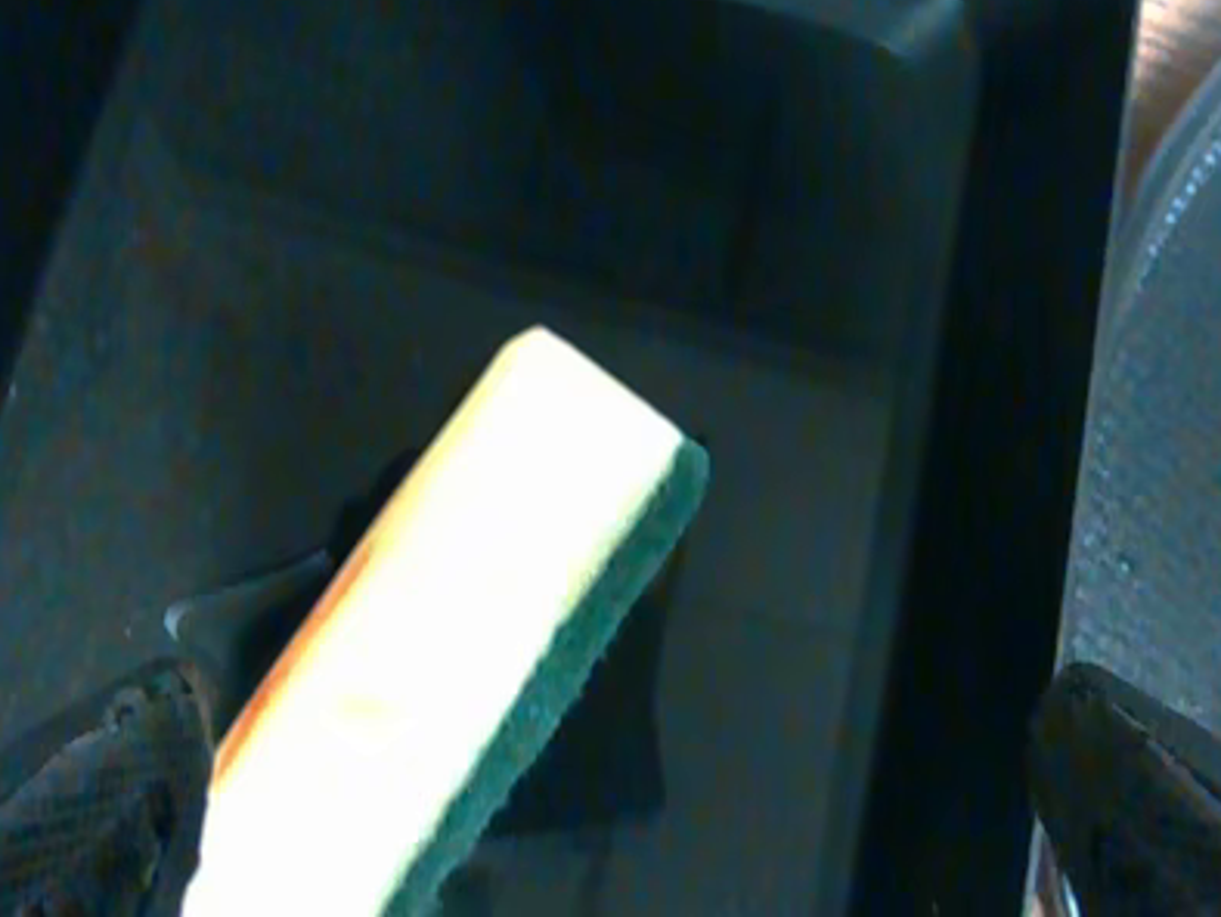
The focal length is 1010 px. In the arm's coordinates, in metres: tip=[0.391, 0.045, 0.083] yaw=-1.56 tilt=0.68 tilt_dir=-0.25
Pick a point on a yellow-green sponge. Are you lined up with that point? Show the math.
Yellow-green sponge: at (463, 639)
Going straight down, the gripper lands at: (556, 672)
Gap right in the image ≈ -0.012 m
Gap up in the image ≈ 0.004 m
Image right, in the arm's axes = (cos(yaw), sin(yaw)) = (cos(-1.56), sin(-1.56)) = (0.011, -1.000)
Image up, in the arm's axes = (-sin(yaw), cos(yaw)) = (1.000, 0.011)
Move = gap right * image right + gap up * image up = -0.012 * (0.011, -1.000) + 0.004 * (1.000, 0.011) = (0.004, 0.012) m
New position = tip + move = (0.391, 0.045) + (0.004, 0.012) = (0.395, 0.057) m
Length of the move = sqrt(0.004^2 + 0.012^2) = 0.013 m
Lined up (within 0.02 m)? 0.013 < 0.02, so yes
